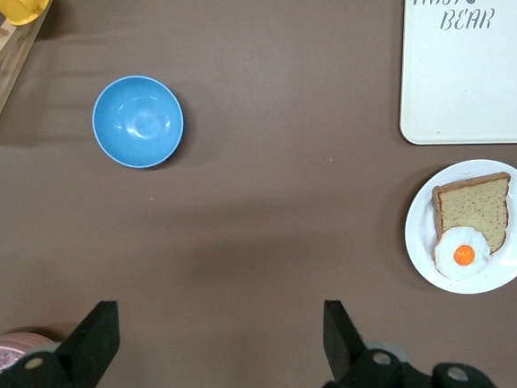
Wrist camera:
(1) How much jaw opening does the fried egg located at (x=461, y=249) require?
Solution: 80 millimetres
